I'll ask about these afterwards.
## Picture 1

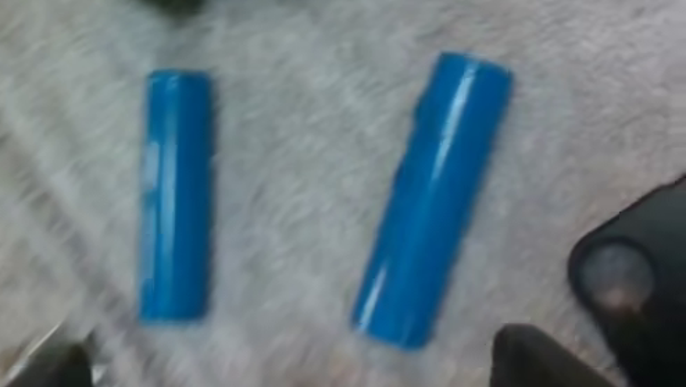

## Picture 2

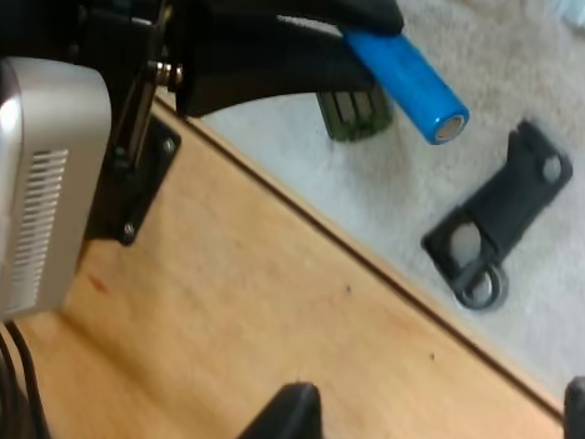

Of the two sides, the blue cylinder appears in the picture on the right.
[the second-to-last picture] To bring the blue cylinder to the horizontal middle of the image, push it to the left.
